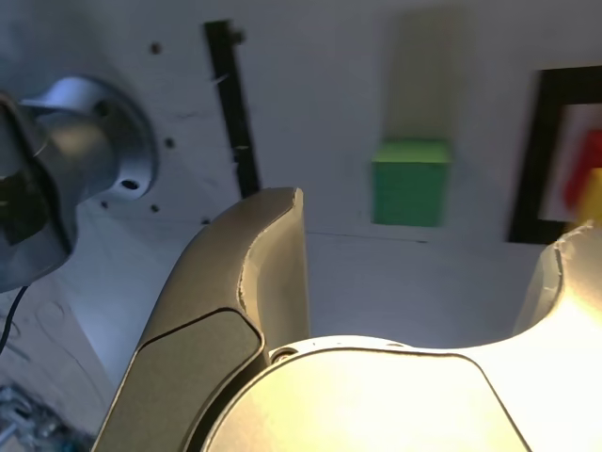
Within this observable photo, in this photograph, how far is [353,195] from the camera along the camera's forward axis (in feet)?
0.847

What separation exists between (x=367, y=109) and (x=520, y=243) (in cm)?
13.3

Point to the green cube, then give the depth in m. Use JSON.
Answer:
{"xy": [409, 180], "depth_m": 0.198}

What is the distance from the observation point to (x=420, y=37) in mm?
197

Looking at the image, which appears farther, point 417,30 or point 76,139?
point 76,139

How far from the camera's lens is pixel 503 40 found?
0.611 feet

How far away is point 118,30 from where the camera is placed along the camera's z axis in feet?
0.825

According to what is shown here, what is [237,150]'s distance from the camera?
0.885ft

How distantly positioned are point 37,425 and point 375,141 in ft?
12.133

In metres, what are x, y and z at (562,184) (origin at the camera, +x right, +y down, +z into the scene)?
(0.154, -0.025, 0.212)

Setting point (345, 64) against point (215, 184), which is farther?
point (215, 184)

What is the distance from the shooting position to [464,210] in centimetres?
23.9

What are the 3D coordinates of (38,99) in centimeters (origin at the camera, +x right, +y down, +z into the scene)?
(-20.7, -10.1, 28.9)

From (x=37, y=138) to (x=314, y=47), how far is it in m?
0.181

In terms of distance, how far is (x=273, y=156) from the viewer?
0.863 ft

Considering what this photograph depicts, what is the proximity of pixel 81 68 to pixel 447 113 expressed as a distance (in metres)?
0.265

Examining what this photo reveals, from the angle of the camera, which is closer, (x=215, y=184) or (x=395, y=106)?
(x=395, y=106)

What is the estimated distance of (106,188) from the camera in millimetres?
292
